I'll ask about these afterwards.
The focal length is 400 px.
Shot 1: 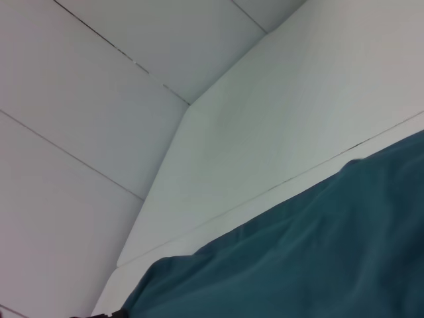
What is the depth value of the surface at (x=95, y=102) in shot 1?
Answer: 115.9 centimetres.
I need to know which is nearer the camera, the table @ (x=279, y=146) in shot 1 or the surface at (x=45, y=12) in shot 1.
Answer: The table @ (x=279, y=146) in shot 1.
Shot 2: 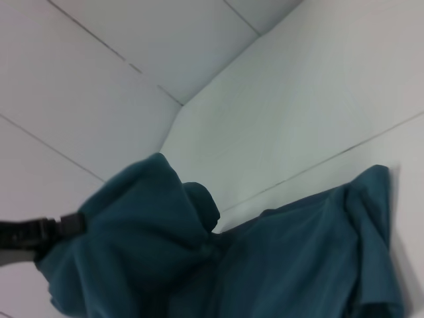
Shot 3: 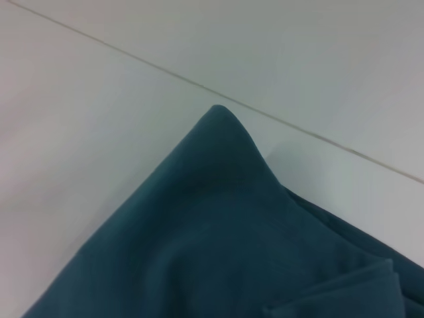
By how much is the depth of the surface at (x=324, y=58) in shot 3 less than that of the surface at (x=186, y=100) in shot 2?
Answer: 93.7 centimetres.
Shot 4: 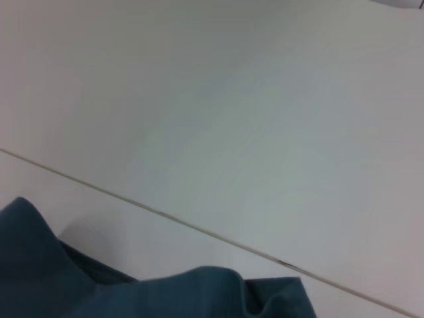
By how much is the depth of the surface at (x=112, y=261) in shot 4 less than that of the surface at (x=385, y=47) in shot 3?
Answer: 9.0 centimetres.
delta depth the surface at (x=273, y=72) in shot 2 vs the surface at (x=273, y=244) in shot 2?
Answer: 38.4 centimetres.
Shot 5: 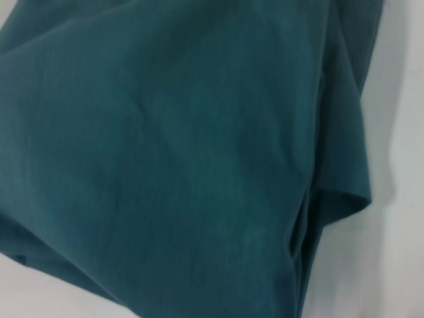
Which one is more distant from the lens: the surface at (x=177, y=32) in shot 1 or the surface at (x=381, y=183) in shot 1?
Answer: The surface at (x=177, y=32) in shot 1.
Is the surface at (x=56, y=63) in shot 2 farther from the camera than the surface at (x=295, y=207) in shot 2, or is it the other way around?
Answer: The surface at (x=56, y=63) in shot 2.
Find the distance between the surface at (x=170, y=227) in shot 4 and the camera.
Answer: 34.1 centimetres.
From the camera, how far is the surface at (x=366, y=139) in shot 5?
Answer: 23.2 centimetres.
